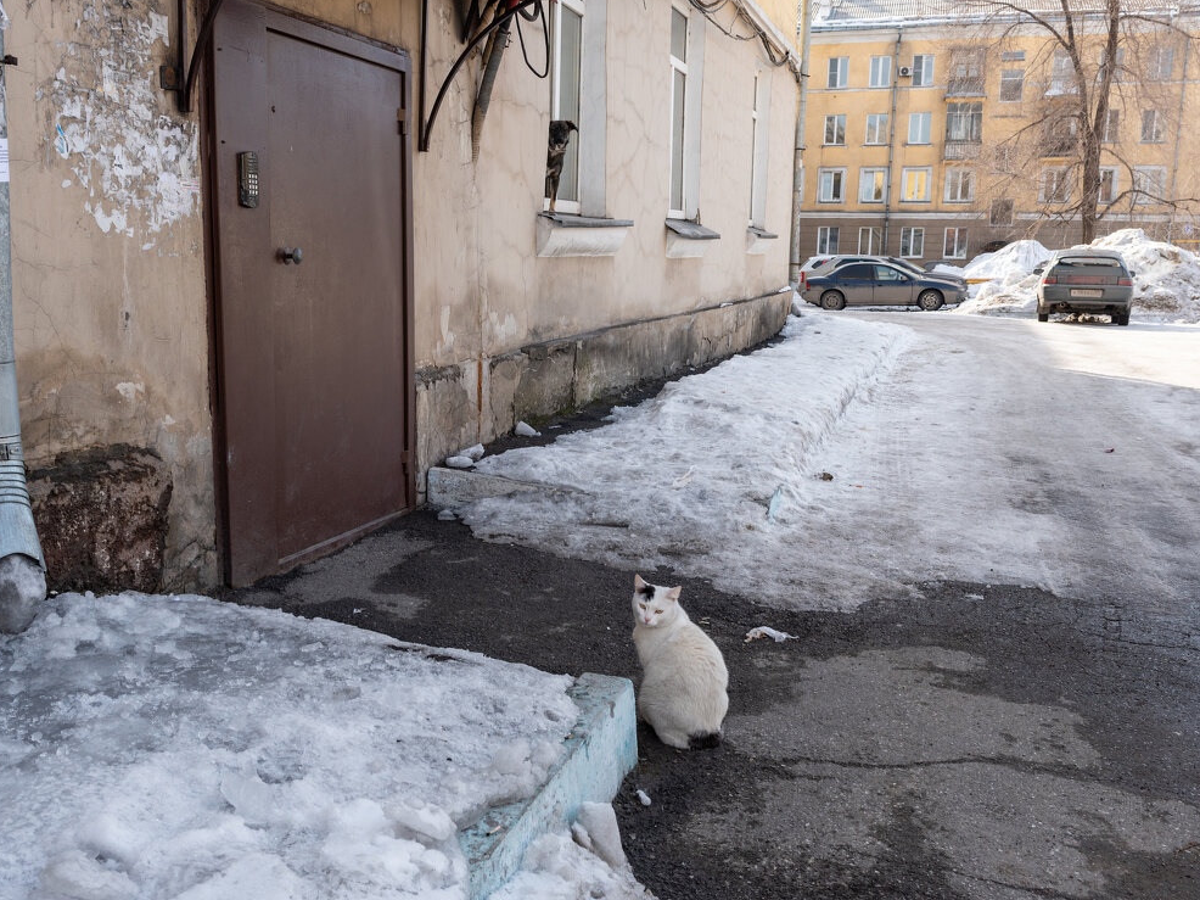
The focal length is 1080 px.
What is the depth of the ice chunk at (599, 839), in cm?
252.0
